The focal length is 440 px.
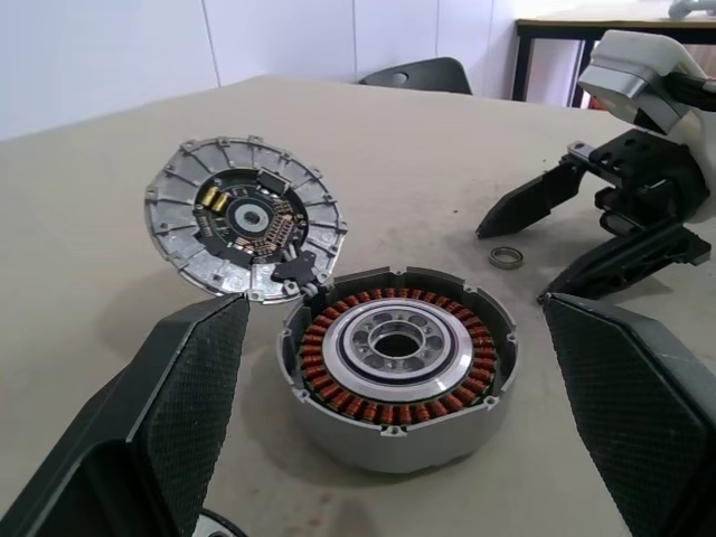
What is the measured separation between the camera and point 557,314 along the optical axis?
97 millimetres

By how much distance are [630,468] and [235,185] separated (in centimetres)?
16.0

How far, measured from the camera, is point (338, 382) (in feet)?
0.484

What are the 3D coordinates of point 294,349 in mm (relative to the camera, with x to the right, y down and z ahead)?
(-22, 29, 165)

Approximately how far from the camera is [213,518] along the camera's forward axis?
0.396ft

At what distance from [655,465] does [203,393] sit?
0.071 m

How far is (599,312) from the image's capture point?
8.0cm

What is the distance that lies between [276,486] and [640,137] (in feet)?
0.786

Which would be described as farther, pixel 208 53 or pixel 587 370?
pixel 208 53

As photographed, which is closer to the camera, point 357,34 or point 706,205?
point 706,205

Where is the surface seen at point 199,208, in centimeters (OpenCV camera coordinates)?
(-6.0, -2.5, 16.9)

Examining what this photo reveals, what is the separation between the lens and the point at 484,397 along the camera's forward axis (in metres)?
0.144

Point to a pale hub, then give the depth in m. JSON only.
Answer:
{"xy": [397, 358], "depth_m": 0.154}

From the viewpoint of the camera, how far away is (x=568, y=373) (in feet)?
0.298

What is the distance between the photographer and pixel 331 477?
0.147m

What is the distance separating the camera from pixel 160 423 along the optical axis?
6.1 cm

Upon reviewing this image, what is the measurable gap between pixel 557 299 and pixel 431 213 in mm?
213

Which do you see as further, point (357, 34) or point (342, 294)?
point (357, 34)
